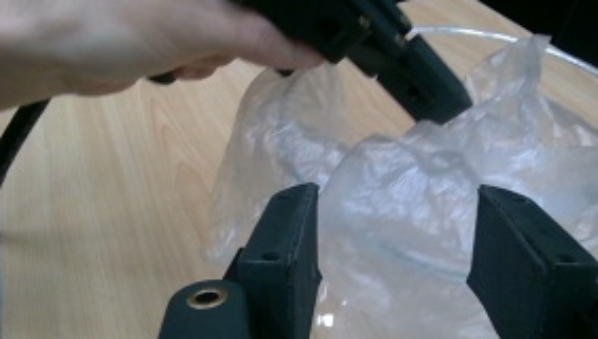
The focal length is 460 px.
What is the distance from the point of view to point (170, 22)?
0.527 ft

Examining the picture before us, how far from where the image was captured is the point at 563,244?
0.225 ft

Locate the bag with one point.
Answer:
(546, 181)

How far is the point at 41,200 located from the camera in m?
0.393

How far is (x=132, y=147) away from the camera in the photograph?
1.430ft

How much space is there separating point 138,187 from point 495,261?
0.355 metres

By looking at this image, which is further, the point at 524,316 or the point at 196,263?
the point at 196,263

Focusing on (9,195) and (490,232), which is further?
(9,195)

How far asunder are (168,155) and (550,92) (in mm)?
395

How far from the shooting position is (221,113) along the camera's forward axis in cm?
46.9

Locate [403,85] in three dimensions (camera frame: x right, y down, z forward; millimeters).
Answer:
(46, -36, 197)

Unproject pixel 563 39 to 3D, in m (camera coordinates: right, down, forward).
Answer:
(0.858, -0.426, 1.415)

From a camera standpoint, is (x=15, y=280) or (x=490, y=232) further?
(x=15, y=280)

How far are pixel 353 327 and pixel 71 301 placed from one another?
188mm

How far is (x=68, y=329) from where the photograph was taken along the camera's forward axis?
0.306 m

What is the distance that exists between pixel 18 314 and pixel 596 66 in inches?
65.32

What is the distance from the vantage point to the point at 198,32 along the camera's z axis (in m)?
0.162

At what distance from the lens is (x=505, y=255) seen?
0.080 metres
